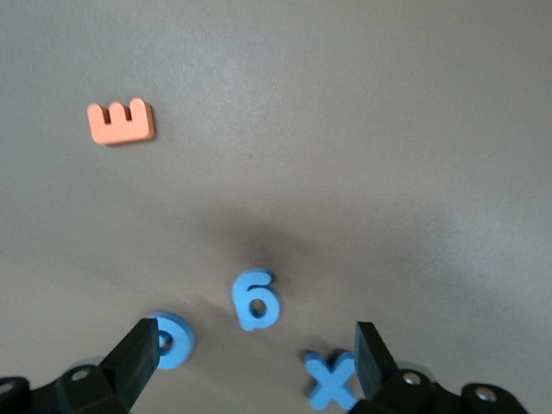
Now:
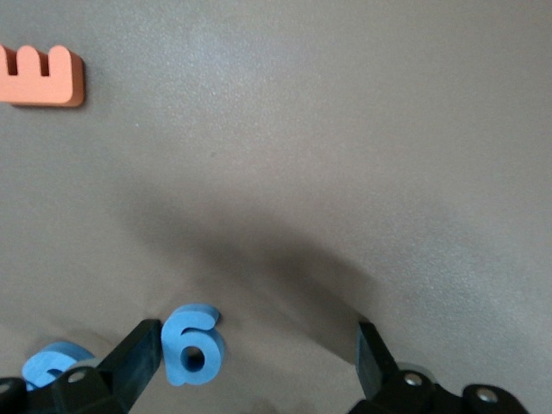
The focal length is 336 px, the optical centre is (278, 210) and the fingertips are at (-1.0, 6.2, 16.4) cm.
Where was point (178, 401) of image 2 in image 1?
[251, 344]
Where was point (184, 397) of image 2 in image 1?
[256, 339]
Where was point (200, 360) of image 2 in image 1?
[263, 309]
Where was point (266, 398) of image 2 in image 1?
[317, 333]
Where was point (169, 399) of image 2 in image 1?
[244, 344]
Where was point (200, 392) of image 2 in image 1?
[267, 334]
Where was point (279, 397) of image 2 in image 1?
[327, 331]
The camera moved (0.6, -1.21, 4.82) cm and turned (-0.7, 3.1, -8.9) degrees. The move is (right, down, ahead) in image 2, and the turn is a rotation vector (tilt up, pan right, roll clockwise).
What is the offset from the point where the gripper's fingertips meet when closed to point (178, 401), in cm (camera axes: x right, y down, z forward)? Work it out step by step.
Match in image 1: (251, 344)
Lens distortion: small
With the camera's turn undone = (251, 344) rotated by (0.7, -3.1, 8.9) degrees = (213, 333)
Parallax in y = 333 - 401 = -68 px
Pixels from centre = 333 - 210 = 123 px
Depth = (focal length * move down - pixels from centre * move ahead) / parallax = (336 * (-1.21) - 123 * 4.82) / (-68) = (-406.56 - 592.86) / (-68) = -999.42 / (-68) = 14.7 cm
Right of the camera: about -4.5 cm
Down from the camera: about 8.5 cm
From the fingertips = (right, down, depth) - fingertips = (-4.5, 8.5, 14.7) - (-1.0, 6.2, 16.4) = (-3.5, 2.3, -1.7) cm
Would closing now pinch that exact spot? no
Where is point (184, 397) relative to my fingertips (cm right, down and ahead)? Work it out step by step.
Match in image 1: (256, 339)
Lens distortion: small
With the camera's turn undone = (256, 339) rotated by (0.7, -3.1, 8.9) degrees = (218, 329)
Parallax in y = 329 - 397 = -68 px
Pixels from centre = 329 - 210 = 119 px
Depth = (focal length * move down - pixels from centre * move ahead) / parallax = (336 * (-1.21) - 119 * 4.82) / (-68) = (-406.56 - 573.58) / (-68) = -980.14 / (-68) = 14.4 cm
Right of the camera = (x - centre x) * depth / focal length = (184 - 278) * 14.4 / 336 = -4.0 cm
Down from the camera = (y - centre y) * depth / focal length = (397 - 210) * 14.4 / 336 = 8.0 cm
From the fingertips = (right, down, depth) - fingertips = (-4.0, 8.0, 14.4) - (-1.0, 6.2, 16.4) = (-3.0, 1.8, -2.0) cm
Would closing now pinch that exact spot? maybe
